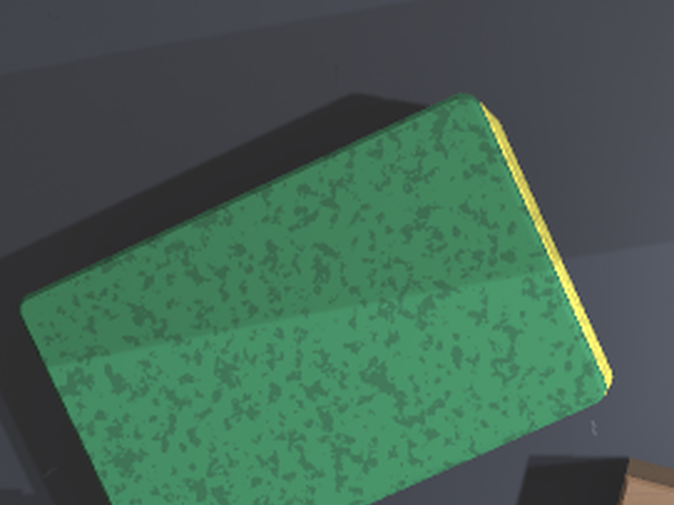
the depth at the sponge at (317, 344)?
Looks like 21.0 cm.
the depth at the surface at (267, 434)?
Looks like 21.2 cm.
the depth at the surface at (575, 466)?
Looks like 22.5 cm.
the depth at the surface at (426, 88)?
Looks like 23.5 cm.
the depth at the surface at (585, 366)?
Looks like 19.8 cm.
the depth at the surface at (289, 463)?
Looks like 21.1 cm.
